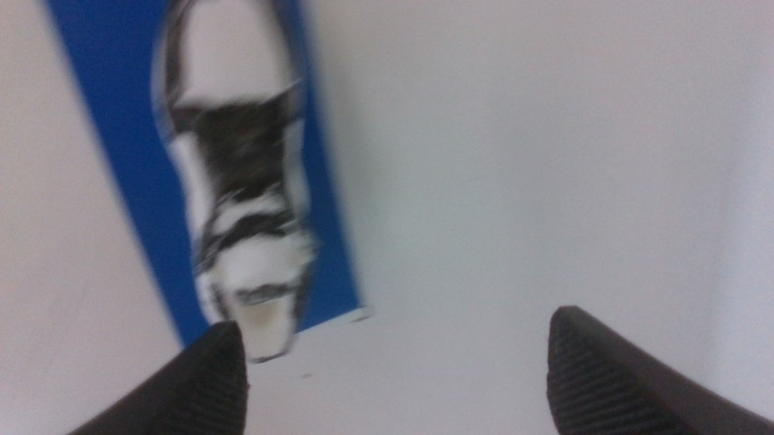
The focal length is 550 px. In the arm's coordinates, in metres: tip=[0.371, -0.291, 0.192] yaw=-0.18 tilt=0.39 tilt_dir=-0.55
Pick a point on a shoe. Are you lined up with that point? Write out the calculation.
Shoe: at (242, 181)
Spot straight below the gripper: (281, 155)
Gap right in the image ~ -0.017 m
Gap up in the image ~ -0.007 m
Image right, in the arm's axes = (cos(yaw), sin(yaw)) = (cos(-0.18), sin(-0.18)) = (0.984, -0.179)
Image up, in the arm's axes = (-sin(yaw), cos(yaw)) = (0.179, 0.984)
Move = gap right * image right + gap up * image up = -0.017 * (0.984, -0.179) + (-0.007) * (0.179, 0.984) = (-0.018, -0.004) m
New position = tip + move = (0.371, -0.291) + (-0.018, -0.004) = (0.353, -0.295) m
Distance to move = sqrt((-0.018)**2 + (-0.004)**2) = 0.018 m
Lined up (within 0.02 m)? 0.018 < 0.02, so yes
